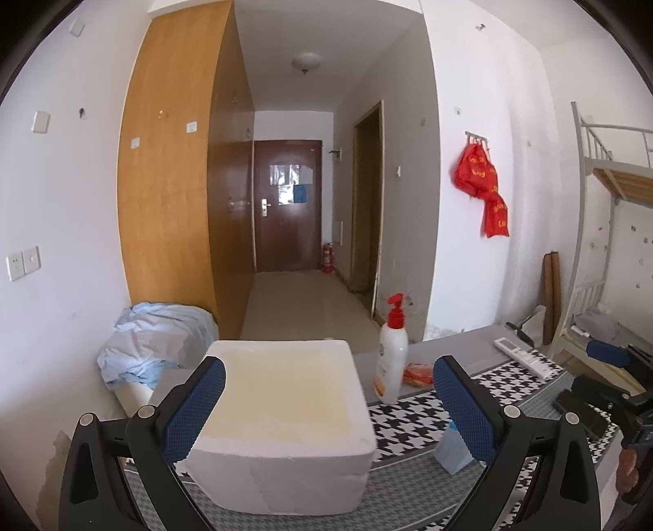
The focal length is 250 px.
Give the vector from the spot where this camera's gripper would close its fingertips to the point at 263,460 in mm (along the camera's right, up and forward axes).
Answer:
(-49, -100, 23)

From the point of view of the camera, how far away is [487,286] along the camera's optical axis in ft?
5.116

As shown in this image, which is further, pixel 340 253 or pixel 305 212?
pixel 305 212

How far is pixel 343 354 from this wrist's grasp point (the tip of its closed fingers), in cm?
17.0

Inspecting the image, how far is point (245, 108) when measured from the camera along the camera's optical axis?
212.2 cm

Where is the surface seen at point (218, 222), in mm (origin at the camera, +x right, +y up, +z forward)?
(-677, 384, 1426)

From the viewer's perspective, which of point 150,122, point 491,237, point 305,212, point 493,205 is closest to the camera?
point 150,122

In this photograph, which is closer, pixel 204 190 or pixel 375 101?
pixel 204 190

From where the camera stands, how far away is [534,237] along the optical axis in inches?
60.79

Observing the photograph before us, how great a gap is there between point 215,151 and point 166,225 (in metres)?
0.513

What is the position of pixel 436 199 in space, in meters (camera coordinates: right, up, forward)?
(0.634, 0.493, 1.318)

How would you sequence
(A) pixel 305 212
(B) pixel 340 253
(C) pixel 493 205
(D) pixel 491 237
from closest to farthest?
(C) pixel 493 205 < (D) pixel 491 237 < (B) pixel 340 253 < (A) pixel 305 212

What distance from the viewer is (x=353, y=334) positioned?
2.118m

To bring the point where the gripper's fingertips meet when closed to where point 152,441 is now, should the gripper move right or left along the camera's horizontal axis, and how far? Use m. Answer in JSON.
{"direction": "left", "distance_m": 0.050}

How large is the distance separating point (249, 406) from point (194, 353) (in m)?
1.017

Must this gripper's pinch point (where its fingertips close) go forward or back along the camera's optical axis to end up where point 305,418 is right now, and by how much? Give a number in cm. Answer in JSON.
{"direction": "forward", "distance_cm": 6.5}

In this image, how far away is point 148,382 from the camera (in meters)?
0.823

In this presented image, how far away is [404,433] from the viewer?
1.114ft

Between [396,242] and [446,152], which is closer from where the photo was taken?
[446,152]

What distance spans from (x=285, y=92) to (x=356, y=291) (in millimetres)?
2714

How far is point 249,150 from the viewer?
2800mm

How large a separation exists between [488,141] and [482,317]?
127.1 centimetres

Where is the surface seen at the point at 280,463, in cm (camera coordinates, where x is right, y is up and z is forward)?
(-3.7, -13.8, 15.6)

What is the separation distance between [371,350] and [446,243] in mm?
981

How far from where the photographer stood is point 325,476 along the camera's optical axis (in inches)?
6.61

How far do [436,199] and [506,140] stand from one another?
827mm

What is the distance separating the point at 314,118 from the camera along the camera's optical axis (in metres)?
3.239
